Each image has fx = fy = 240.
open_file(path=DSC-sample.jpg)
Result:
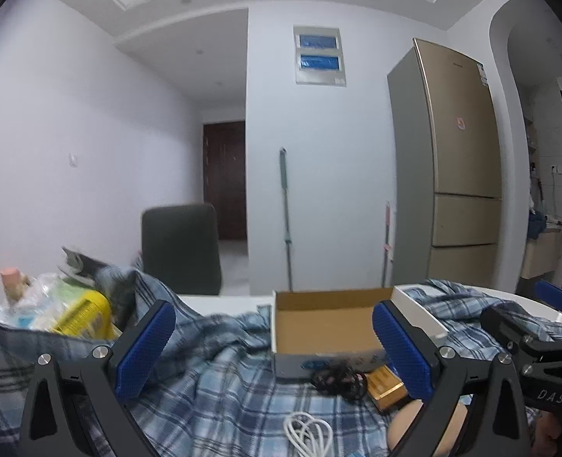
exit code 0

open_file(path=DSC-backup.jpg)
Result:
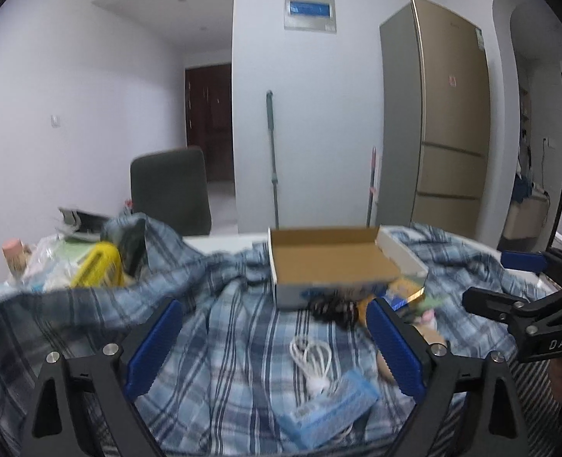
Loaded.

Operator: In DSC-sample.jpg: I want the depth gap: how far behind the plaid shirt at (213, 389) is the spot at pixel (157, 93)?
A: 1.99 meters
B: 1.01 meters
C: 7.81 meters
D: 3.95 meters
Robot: A
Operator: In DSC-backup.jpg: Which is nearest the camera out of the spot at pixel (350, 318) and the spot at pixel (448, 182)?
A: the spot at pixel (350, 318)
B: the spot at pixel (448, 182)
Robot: A
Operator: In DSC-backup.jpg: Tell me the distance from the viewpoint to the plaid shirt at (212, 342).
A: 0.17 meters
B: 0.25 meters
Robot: B
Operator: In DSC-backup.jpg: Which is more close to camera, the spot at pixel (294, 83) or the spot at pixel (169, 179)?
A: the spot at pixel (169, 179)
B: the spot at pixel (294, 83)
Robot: A
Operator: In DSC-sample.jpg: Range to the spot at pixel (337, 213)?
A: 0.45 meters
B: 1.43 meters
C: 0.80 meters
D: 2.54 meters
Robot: B
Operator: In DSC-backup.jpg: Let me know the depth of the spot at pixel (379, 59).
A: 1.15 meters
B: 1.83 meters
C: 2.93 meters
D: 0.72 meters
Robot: A
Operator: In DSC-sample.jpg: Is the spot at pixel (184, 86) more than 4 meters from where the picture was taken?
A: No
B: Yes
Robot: A
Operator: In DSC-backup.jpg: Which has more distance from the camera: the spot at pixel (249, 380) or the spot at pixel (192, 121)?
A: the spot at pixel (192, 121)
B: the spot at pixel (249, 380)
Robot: A
